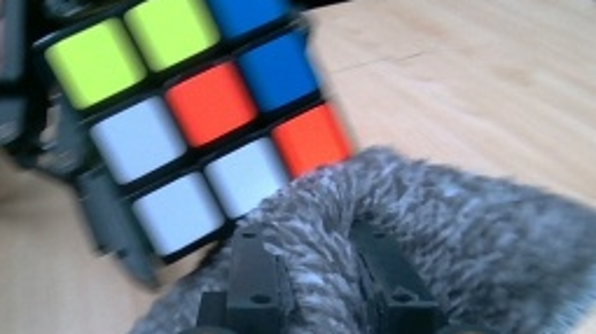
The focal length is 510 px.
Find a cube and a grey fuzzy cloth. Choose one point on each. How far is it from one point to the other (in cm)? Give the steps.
Cube: at (246, 174), depth: about 11.6 cm
Grey fuzzy cloth: at (517, 253), depth: about 9.4 cm
Gap across the image: about 5.4 cm
Depth gap = 11.6 - 9.4 = 2.2 cm
Straight-line distance = sqrt(gap across the image^2 + depth gap^2) = sqrt(5.4^2 + 2.2^2) = 5.8 cm
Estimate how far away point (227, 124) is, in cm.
11.9
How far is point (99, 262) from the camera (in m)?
0.291
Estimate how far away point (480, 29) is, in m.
0.484
